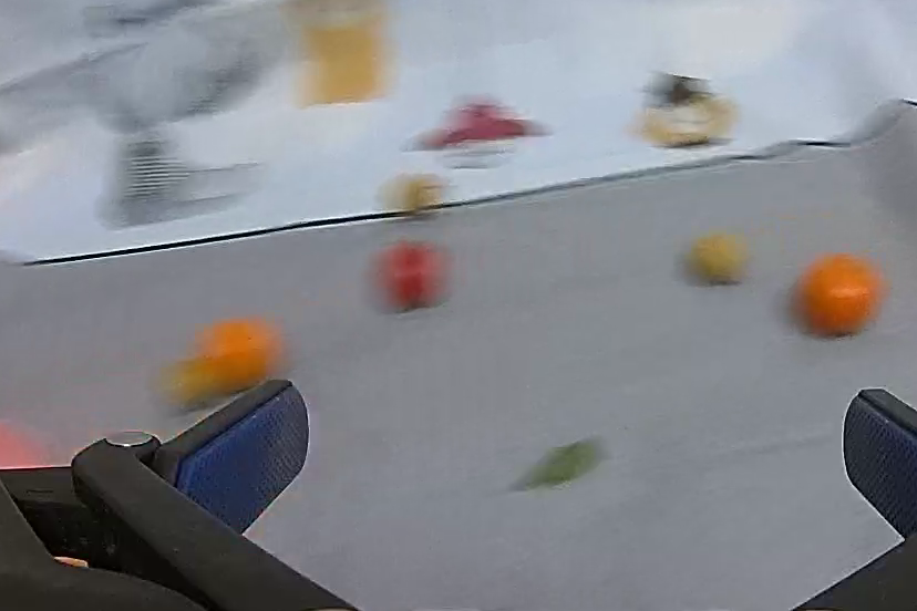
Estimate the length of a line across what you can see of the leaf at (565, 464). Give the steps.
Actual size ≈ 3.8 cm
Endpoints: (517, 480), (603, 452)
Apparent size = √((603 − 517)² + (480 − 452)²) = 90 px
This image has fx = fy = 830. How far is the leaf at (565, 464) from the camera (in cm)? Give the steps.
Depth = focal length × actual size ÷ apparent size = 830 × 3.8 ÷ 90 = 35.0 cm
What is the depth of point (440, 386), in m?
0.386
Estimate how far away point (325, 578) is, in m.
0.303
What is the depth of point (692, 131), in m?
0.523
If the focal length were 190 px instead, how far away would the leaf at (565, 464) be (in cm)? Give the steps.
Depth = focal length × actual size ÷ apparent size = 190 × 3.8 ÷ 90 = 8.0 cm
